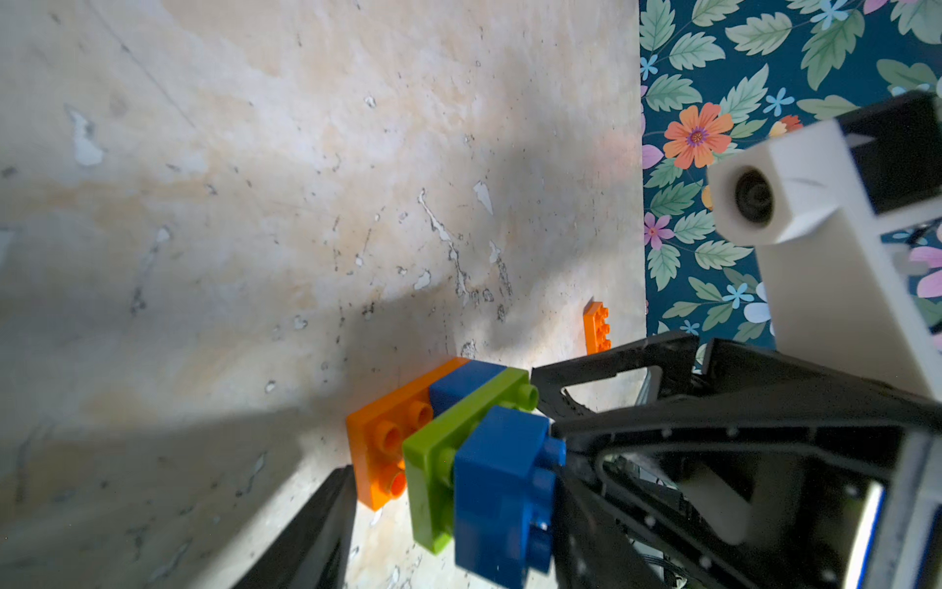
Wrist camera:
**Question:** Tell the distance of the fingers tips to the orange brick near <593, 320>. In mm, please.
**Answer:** 251 mm

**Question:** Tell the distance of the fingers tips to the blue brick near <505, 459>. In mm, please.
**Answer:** 22 mm

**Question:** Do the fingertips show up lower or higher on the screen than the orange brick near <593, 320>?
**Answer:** lower

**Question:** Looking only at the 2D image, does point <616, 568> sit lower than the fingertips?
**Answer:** yes

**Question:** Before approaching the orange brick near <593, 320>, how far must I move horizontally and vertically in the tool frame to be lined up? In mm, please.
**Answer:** 130 mm right and 69 mm down

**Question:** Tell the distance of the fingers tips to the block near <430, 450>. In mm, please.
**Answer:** 16 mm

